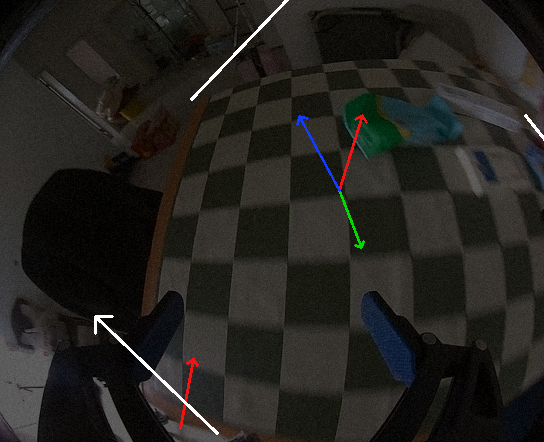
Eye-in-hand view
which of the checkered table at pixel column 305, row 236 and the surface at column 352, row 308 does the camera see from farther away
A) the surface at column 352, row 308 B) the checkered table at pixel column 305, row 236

B

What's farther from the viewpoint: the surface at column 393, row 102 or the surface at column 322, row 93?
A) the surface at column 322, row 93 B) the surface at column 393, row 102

A

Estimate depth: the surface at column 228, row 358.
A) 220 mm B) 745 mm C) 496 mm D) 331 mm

A

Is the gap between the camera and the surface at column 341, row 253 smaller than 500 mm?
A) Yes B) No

A

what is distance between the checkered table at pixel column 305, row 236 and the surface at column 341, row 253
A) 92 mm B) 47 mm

B

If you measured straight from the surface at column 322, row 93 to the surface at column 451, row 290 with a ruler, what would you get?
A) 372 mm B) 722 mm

A

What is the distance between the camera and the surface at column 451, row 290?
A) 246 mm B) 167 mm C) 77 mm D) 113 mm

B

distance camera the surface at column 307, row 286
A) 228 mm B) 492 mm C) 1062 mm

A

